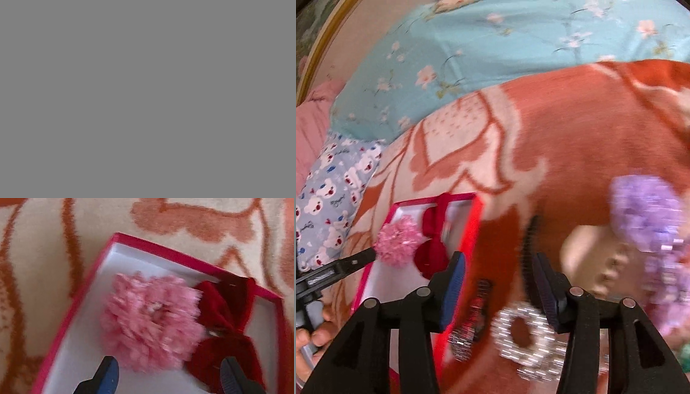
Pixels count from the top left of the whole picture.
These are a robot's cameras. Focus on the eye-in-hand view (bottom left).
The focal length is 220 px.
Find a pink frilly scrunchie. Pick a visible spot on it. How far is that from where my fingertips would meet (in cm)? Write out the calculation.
Where the fingertips would meet: pixel (168, 361), depth: about 13.1 cm
Pink frilly scrunchie: pixel (151, 331), depth: about 16.6 cm
Forward = object depth - fingertip depth = 16.6 - 13.1 = 3.5 cm
Right of the fingertips: about -1.3 cm
Down from the fingertips: about -1.4 cm
Total distance = sqrt(forward^2 + right^2 + down^2) = sqrt(3.5^2 + (-1.3)^2 + (-1.4)^2) = 4.0 cm
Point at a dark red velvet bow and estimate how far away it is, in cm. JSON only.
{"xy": [226, 341], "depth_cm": 20.1}
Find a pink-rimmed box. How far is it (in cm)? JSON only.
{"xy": [66, 327], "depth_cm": 16.0}
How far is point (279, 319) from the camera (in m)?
0.23
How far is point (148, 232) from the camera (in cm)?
26.3
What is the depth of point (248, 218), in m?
0.33
